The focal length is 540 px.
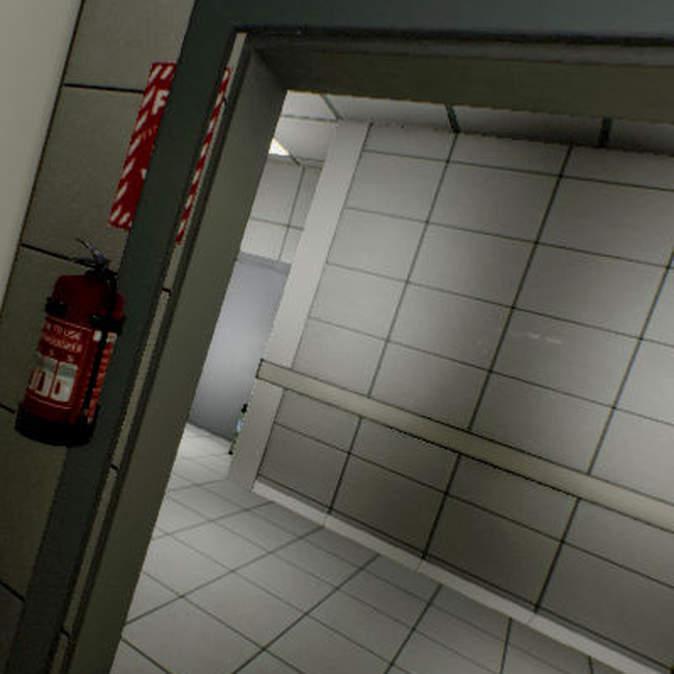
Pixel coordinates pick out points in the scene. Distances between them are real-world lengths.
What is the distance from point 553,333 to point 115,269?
3386mm

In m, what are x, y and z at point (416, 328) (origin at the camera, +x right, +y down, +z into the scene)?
(0.60, -0.05, 4.41)

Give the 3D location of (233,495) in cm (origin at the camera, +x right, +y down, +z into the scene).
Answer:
(-87, 134, 437)

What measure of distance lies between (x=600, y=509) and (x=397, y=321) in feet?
6.34

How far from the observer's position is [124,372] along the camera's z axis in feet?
4.46

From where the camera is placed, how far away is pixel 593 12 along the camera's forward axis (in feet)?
3.58

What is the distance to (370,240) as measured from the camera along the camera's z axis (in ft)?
15.2

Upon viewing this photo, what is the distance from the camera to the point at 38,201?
5.16ft

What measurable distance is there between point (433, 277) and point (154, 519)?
3.32 metres

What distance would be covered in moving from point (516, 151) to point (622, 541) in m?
2.85

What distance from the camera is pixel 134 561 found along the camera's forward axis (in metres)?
1.47

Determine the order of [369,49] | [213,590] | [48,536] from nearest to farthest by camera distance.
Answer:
[369,49], [48,536], [213,590]

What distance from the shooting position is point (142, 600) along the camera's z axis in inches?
94.4

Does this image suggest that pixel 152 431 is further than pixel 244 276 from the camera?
No

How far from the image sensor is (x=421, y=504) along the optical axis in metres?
4.20

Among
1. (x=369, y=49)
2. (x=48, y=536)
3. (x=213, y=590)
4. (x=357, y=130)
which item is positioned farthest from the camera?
(x=357, y=130)

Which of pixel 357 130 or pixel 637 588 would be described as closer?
pixel 637 588

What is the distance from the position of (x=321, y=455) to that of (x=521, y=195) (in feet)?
8.24

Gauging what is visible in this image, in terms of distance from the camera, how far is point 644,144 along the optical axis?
3916mm

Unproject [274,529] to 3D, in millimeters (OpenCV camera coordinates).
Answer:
(-478, 1456, 3929)

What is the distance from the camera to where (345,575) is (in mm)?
3560

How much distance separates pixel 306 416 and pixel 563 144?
2.77 metres

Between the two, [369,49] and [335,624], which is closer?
[369,49]
